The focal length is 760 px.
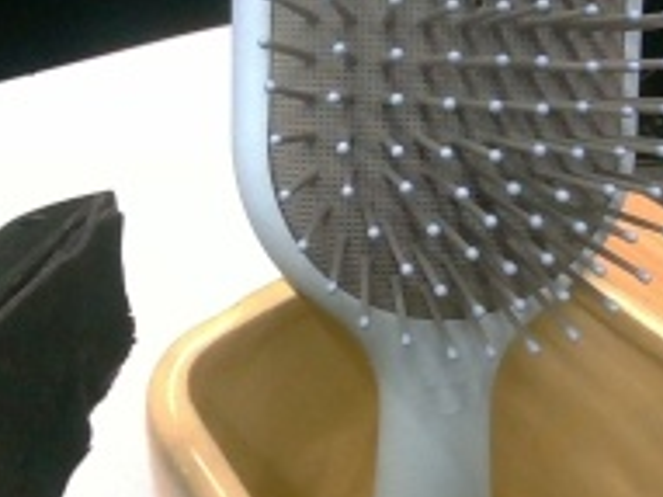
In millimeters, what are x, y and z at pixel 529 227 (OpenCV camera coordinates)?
(31, -3, 117)

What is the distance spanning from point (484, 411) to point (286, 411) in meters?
0.042

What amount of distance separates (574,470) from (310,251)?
0.093m

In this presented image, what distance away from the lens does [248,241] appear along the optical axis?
31.3cm

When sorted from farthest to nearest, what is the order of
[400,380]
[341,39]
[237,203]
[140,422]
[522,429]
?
[237,203], [140,422], [522,429], [400,380], [341,39]

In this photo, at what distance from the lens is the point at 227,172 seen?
0.349 meters

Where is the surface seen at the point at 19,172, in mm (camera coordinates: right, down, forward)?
(-139, -35, 343)

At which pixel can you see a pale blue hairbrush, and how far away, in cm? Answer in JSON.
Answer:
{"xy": [473, 88], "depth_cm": 10.7}

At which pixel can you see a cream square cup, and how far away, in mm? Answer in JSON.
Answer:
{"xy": [213, 467], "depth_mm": 108}

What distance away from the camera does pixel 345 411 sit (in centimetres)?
16.9

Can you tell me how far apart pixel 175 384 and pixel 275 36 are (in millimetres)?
55

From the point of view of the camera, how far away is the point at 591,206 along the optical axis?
121 mm

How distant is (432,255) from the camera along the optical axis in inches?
4.47

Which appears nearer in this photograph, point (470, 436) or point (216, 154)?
point (470, 436)

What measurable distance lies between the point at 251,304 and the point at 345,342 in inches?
1.15

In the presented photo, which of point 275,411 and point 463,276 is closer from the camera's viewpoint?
point 463,276

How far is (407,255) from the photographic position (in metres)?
0.113

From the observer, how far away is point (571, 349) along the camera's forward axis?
151 millimetres

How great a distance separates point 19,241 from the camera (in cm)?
7.4
